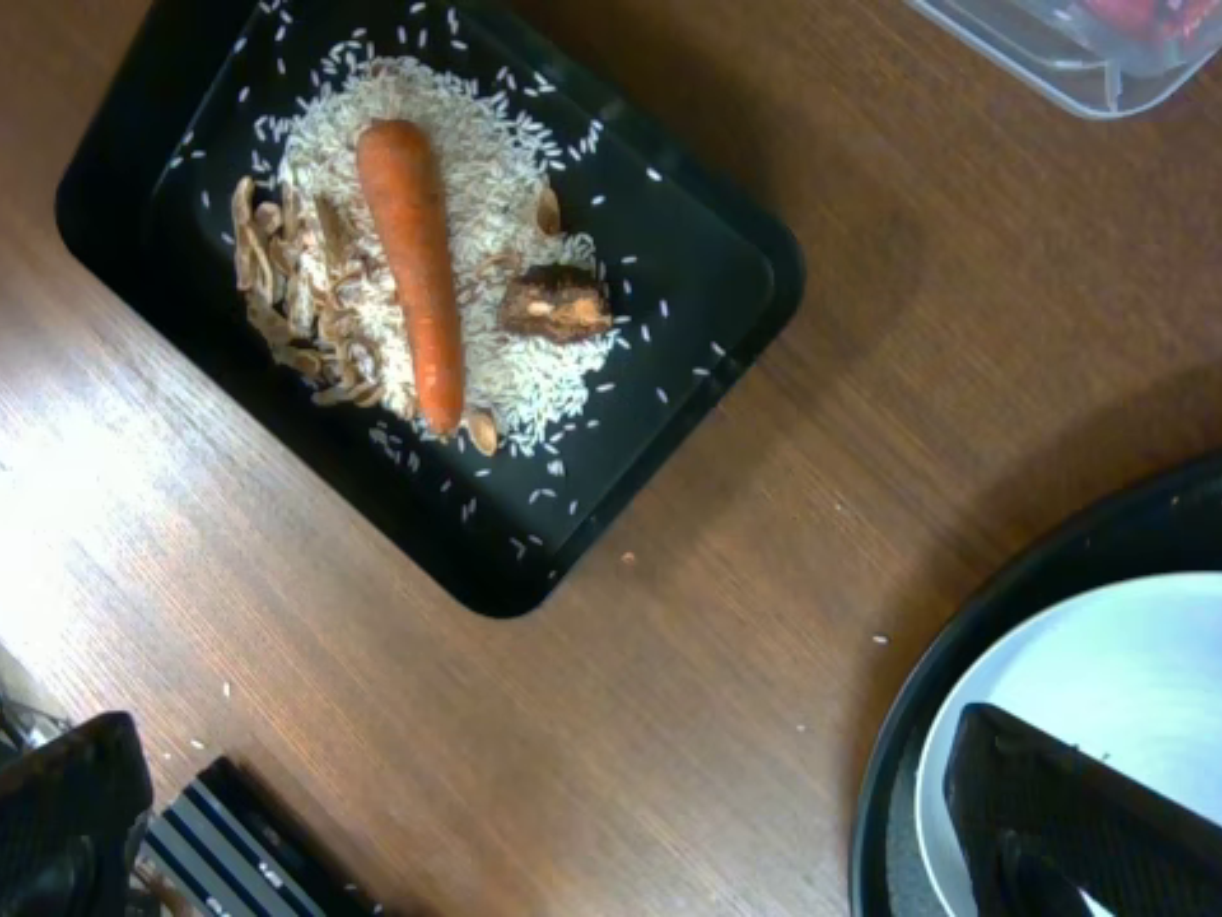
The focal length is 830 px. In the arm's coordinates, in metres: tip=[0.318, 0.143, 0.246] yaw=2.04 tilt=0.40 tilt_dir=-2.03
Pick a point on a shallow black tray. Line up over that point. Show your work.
Shallow black tray: pixel (171, 143)
Going straight down, the gripper lands at: (705, 460)
Error right in the image: about -0.242 m
Error up in the image: about 0.134 m
Image right, in the arm's axes = (cos(yaw), sin(yaw)) = (cos(2.04), sin(2.04)) = (-0.452, 0.892)
Image up, in the arm's axes = (-sin(yaw), cos(yaw)) = (-0.892, -0.452)
Move = error right * image right + error up * image up = -0.242 * (-0.452, 0.892) + 0.134 * (-0.892, -0.452) = (-0.010, -0.276) m
New position = tip + move = (0.318, 0.143) + (-0.010, -0.276) = (0.308, -0.133) m
Distance to move = sqrt((-0.010)^2 + (-0.276)^2) = 0.276 m
Already lined up (within 0.02 m)? 0.276 >= 0.02, so no
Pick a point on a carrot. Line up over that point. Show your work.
Carrot: pixel (395, 161)
Going straight down, the gripper lands at: (705, 460)
Error right in the image: about -0.120 m
Error up in the image: about 0.115 m
Image right, in the arm's axes = (cos(yaw), sin(yaw)) = (cos(2.04), sin(2.04)) = (-0.452, 0.892)
Image up, in the arm's axes = (-sin(yaw), cos(yaw)) = (-0.892, -0.452)
Move = error right * image right + error up * image up = -0.120 * (-0.452, 0.892) + 0.115 * (-0.892, -0.452) = (-0.048, -0.159) m
New position = tip + move = (0.318, 0.143) + (-0.048, -0.159) = (0.270, -0.016) m
Distance to move = sqrt((-0.048)^2 + (-0.159)^2) = 0.166 m
Already lined up (within 0.02 m)? 0.166 >= 0.02, so no
